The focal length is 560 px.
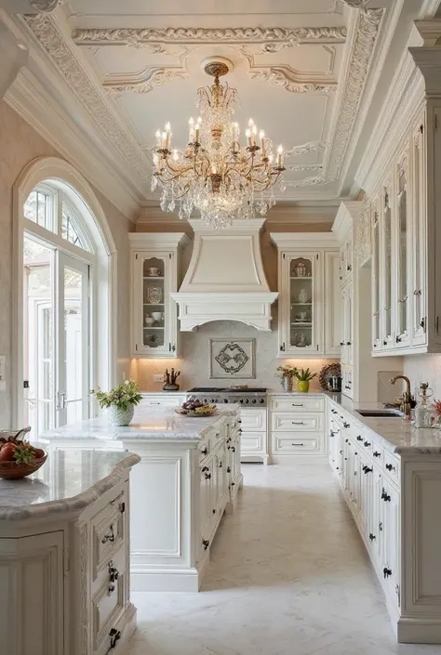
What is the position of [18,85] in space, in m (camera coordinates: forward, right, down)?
(3.61, -1.31, -1.57)

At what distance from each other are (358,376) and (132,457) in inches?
138

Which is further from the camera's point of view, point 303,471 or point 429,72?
point 303,471

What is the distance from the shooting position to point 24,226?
162 inches

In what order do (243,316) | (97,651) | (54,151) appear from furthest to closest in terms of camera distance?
(243,316) → (54,151) → (97,651)

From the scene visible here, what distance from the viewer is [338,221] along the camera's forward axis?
21.6 feet

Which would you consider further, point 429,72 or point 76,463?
point 429,72

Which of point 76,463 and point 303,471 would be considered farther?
point 303,471

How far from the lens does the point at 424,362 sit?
429 cm

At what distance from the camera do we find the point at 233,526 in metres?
4.44

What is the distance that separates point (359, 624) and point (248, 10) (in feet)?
11.1

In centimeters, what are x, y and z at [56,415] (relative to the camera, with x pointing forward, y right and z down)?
(492, -145, 78)

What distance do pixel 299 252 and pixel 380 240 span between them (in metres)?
2.74

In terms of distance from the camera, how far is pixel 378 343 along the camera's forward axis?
183 inches

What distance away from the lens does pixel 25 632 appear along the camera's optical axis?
5.63 ft

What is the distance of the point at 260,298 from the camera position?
6.93m

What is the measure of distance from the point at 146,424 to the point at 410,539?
167 cm

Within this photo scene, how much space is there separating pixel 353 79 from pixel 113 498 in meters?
3.15

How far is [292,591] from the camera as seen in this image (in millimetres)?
3236

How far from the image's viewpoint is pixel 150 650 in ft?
8.43

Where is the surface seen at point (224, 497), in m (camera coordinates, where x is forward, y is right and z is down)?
(4.49, 0.03, 1.37)

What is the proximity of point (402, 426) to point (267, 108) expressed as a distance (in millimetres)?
2765

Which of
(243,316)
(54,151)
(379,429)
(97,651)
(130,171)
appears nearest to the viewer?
(97,651)
